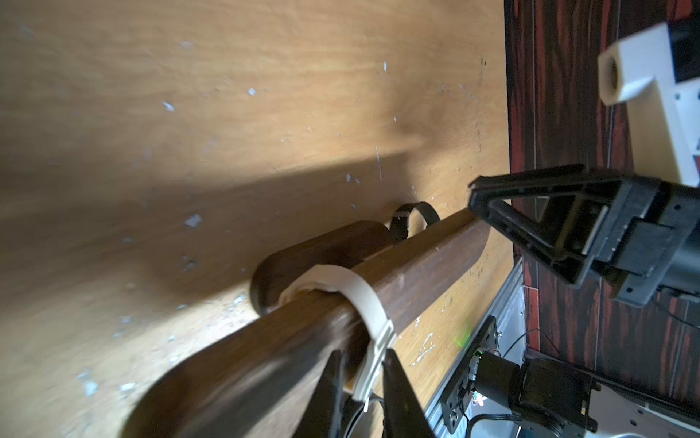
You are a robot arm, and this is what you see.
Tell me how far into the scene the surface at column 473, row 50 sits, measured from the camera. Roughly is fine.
0.37m
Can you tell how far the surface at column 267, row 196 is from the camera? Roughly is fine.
0.17m
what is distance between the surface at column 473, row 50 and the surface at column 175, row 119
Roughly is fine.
0.40m
